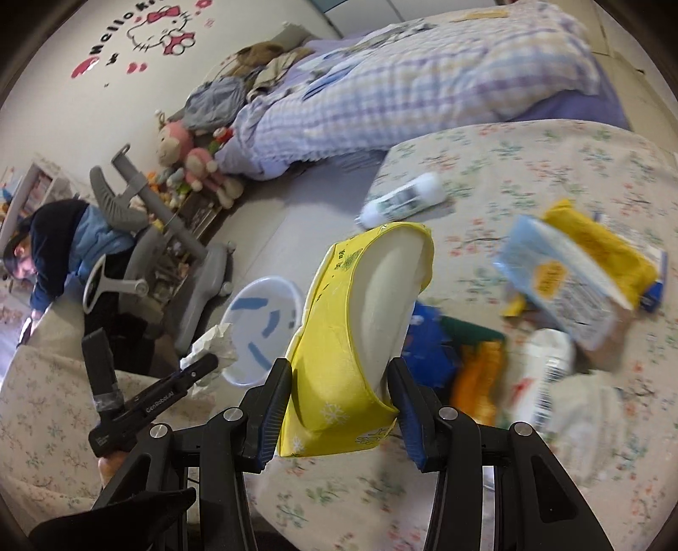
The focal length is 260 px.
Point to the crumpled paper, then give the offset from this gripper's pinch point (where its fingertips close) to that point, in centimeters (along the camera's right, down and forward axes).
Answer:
[211, 343], offset (-14.8, 1.5, 14.0)

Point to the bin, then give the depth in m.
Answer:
(258, 313), 0.480 m

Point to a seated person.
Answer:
(55, 246)

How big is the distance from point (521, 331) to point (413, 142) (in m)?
0.34

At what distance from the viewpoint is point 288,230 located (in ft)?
3.47

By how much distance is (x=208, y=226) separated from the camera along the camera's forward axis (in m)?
1.54

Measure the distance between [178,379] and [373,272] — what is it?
22.2cm

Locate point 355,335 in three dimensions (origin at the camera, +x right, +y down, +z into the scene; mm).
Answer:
(6, 14, 102)

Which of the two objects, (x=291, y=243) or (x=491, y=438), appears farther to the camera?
(x=291, y=243)

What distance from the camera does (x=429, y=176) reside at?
24.7cm

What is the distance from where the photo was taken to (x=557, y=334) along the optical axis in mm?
131

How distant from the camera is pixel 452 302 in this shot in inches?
8.63

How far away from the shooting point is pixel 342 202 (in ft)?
3.10

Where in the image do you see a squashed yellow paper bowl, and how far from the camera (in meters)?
(364, 321), 0.106 meters

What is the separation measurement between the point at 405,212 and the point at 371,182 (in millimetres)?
720

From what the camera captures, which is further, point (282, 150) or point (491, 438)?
point (282, 150)

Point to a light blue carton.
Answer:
(563, 288)

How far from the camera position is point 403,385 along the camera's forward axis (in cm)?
9.2

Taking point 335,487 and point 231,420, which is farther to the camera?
point 335,487

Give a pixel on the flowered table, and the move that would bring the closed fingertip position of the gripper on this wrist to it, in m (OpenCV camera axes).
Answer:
[529,161], offset (0.224, -0.201, 0.091)

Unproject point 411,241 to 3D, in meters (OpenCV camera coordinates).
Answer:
(0.035, -0.029, 0.125)

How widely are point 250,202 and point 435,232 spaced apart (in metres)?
1.49

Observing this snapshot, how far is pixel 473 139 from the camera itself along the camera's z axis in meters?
0.28
